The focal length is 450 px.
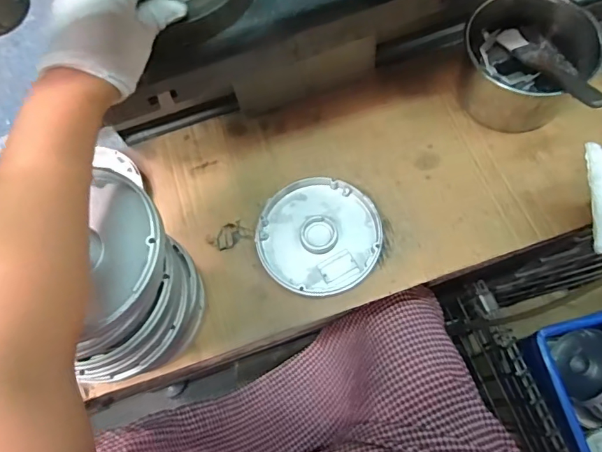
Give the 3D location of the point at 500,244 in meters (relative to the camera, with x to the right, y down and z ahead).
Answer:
(0.225, 0.021, 0.498)

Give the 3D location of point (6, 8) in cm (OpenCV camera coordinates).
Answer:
(-12.1, -8.9, 19.2)

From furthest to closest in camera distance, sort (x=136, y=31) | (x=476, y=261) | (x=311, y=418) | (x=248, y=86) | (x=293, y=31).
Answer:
1. (x=311, y=418)
2. (x=248, y=86)
3. (x=476, y=261)
4. (x=293, y=31)
5. (x=136, y=31)

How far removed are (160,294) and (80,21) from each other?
0.211 meters

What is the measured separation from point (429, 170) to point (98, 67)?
14.67 inches

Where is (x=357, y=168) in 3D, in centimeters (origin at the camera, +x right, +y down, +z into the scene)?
(7.0, -7.0, 55.3)

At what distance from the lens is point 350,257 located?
0.507 m

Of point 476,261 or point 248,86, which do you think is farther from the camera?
point 248,86

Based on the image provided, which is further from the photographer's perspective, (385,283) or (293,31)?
(385,283)

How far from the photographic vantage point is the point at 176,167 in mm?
579

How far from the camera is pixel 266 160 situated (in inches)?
22.51

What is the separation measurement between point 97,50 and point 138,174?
0.234 m

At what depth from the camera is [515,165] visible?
1.775 feet

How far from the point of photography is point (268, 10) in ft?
1.430

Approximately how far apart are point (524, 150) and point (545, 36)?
13.9 cm

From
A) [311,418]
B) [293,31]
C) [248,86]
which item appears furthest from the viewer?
[311,418]

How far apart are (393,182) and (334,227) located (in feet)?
0.313

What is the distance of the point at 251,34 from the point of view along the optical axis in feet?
1.398

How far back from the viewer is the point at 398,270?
1.647 feet

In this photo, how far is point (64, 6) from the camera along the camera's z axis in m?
0.344

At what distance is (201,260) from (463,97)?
1.283 feet

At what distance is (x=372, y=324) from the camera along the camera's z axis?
0.635 m

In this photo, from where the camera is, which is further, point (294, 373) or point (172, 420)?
point (294, 373)
